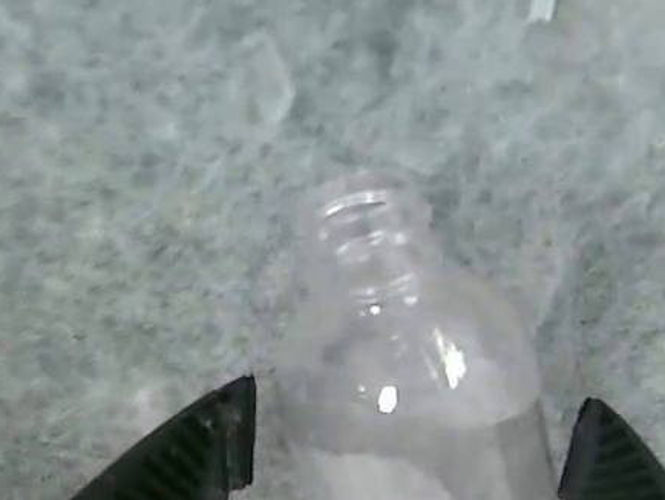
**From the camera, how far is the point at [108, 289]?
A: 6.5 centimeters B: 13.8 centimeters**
B

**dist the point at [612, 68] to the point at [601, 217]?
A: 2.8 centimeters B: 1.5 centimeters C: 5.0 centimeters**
A

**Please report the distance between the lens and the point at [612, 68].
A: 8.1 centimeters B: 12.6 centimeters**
B

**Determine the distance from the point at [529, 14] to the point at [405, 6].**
2.2 centimeters.

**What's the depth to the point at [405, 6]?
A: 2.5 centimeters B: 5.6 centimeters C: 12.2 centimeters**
C

